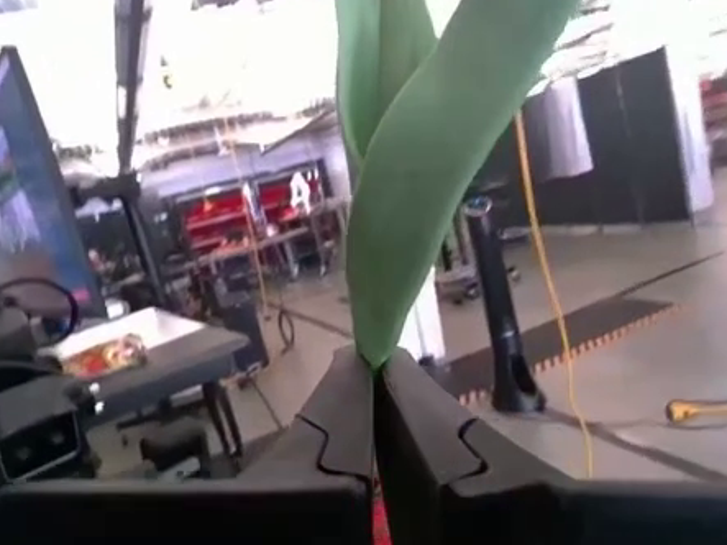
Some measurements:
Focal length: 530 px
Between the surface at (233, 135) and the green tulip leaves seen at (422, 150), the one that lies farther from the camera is the surface at (233, 135).
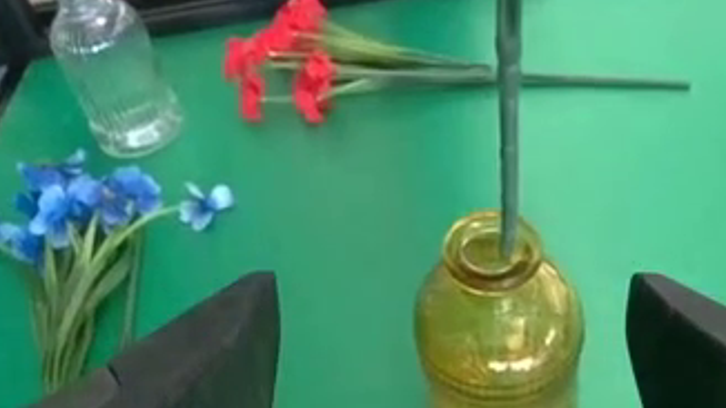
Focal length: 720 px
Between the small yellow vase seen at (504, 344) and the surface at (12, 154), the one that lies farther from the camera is the surface at (12, 154).
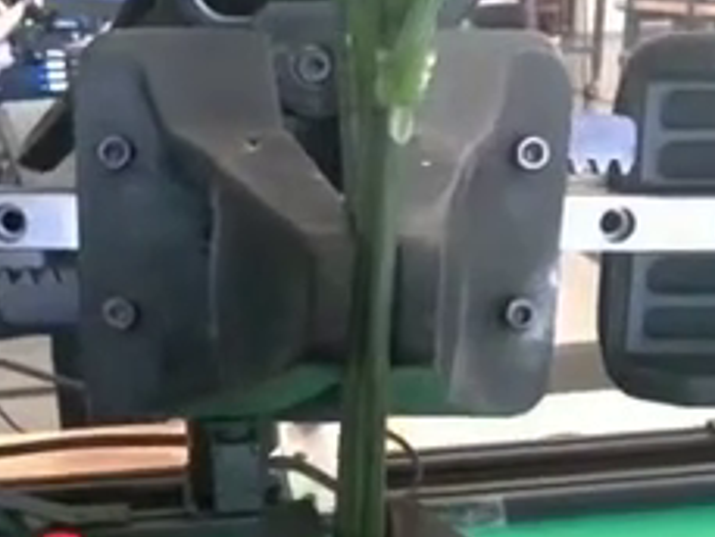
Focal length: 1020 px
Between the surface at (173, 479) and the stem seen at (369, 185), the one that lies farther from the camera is the surface at (173, 479).
